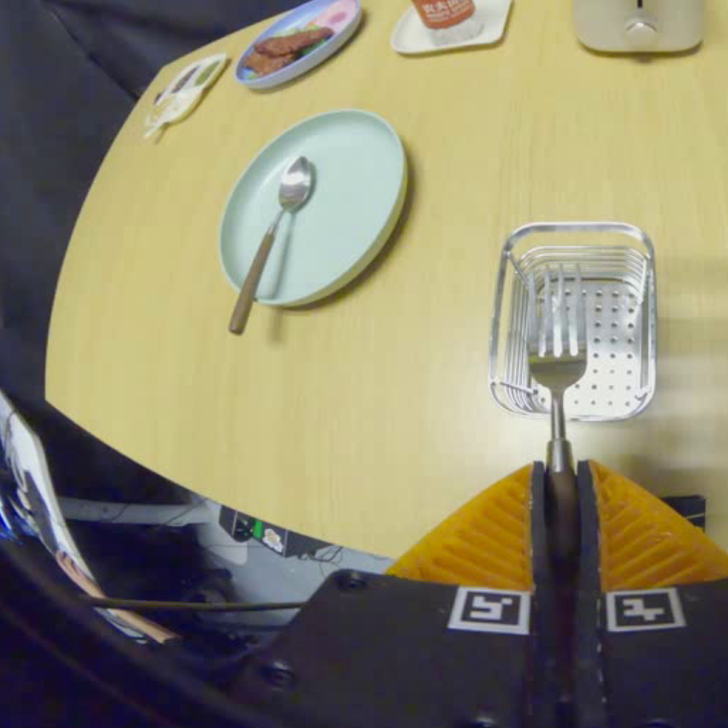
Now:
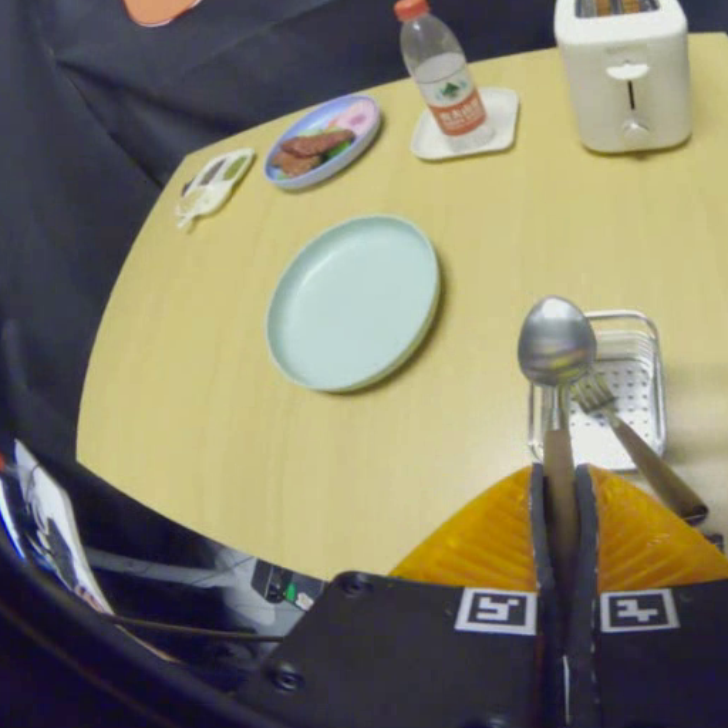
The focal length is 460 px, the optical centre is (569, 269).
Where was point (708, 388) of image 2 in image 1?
[701, 315]
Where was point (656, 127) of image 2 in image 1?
[664, 28]
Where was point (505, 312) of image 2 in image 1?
[478, 215]
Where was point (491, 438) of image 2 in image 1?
[454, 361]
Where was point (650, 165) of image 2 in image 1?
[654, 68]
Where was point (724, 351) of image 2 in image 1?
[722, 276]
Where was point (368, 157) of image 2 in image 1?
[344, 53]
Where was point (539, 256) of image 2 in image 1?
[521, 156]
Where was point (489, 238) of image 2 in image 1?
[467, 135]
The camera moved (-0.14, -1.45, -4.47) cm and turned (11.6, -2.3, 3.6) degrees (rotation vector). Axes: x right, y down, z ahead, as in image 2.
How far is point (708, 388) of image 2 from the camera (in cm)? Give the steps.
Same point in image 1: (701, 315)
Lens distortion: too large to triangulate
Depth ≈ 32.2 cm
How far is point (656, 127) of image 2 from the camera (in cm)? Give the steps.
Same point in image 1: (664, 28)
Lens distortion: too large to triangulate
Depth ≈ 43.8 cm
